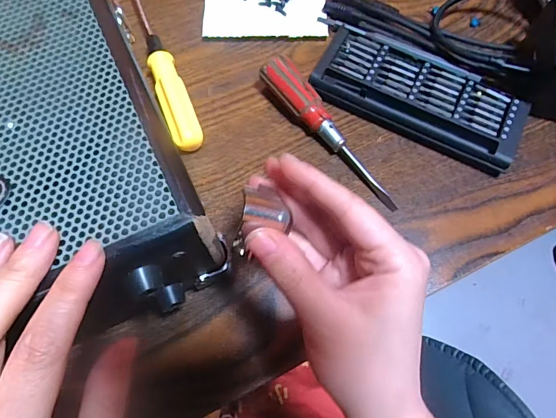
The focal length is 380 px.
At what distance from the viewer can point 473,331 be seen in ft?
3.150

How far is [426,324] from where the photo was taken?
3.334ft

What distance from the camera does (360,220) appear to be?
0.170 m

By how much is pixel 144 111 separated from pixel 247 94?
0.448 feet

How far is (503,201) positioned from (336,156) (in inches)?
4.82

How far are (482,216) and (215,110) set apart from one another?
0.208 meters

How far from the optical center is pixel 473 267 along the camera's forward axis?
0.835ft

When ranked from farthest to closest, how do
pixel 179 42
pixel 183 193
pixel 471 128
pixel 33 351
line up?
1. pixel 179 42
2. pixel 471 128
3. pixel 183 193
4. pixel 33 351

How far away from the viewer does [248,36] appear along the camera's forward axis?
31.0 centimetres

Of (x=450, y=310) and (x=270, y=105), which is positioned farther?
(x=450, y=310)

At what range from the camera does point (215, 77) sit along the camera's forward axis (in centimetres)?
30.1

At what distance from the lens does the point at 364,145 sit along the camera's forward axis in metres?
0.285

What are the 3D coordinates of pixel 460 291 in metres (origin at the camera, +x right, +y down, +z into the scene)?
(0.478, 0.216, 0.998)

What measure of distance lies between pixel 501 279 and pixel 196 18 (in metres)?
0.990

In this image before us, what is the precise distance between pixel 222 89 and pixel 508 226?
9.11 inches

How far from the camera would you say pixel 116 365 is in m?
0.153

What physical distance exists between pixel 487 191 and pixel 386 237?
148mm

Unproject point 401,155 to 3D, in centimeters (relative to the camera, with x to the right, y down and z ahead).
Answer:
(9.1, -4.0, 28.2)

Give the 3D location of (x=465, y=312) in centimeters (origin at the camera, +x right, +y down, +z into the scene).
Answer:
(48.1, 26.6, 97.9)

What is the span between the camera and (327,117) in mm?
275

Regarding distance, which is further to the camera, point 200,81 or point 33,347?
point 200,81

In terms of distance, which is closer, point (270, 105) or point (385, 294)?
point (385, 294)

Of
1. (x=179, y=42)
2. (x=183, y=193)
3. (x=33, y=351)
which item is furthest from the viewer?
(x=179, y=42)
